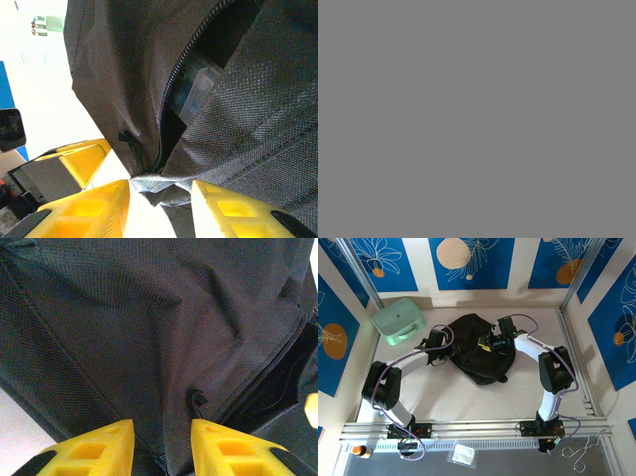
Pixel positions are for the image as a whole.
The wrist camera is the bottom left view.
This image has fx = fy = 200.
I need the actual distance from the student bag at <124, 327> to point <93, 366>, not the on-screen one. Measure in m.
about 0.024 metres
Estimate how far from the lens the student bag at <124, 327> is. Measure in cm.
about 9.5 centimetres
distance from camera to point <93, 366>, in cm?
about 9.5 centimetres
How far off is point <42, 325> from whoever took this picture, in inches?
about 3.3 inches
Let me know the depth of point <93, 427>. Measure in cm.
about 9.5 centimetres
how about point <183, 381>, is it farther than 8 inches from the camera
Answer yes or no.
no
